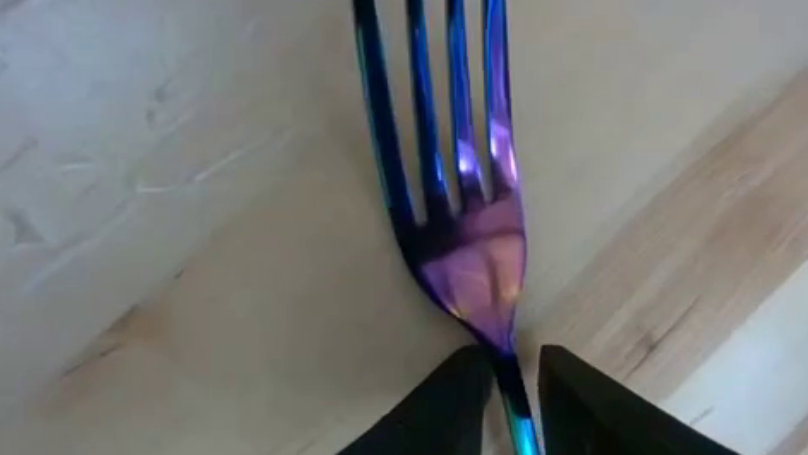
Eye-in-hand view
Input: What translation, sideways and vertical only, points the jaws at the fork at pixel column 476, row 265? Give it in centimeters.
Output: left by 0.8 centimetres; up by 2.6 centimetres
